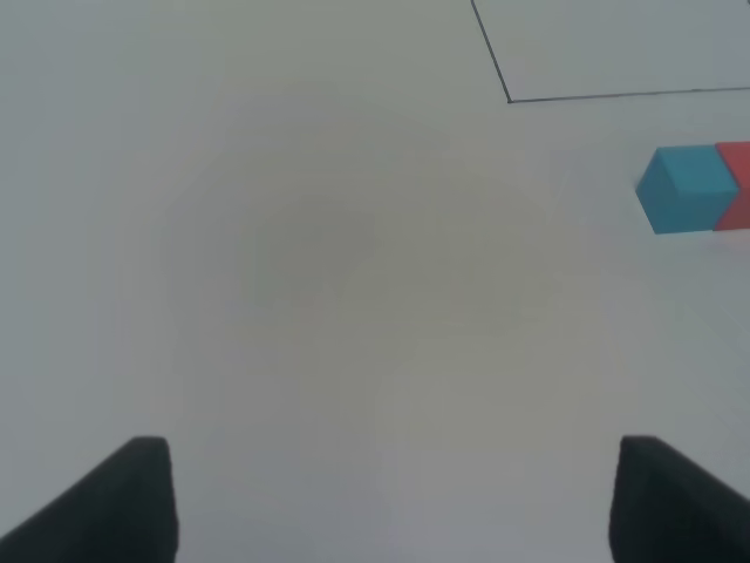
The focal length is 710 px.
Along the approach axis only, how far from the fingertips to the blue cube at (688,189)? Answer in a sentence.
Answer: The forward offset of the blue cube at (688,189) from the gripper's fingertips along the gripper's axis is 32.1 cm.
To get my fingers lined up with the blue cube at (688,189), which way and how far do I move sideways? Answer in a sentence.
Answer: Laterally, the blue cube at (688,189) lies away from the gripper tips by 18.5 cm to the right.
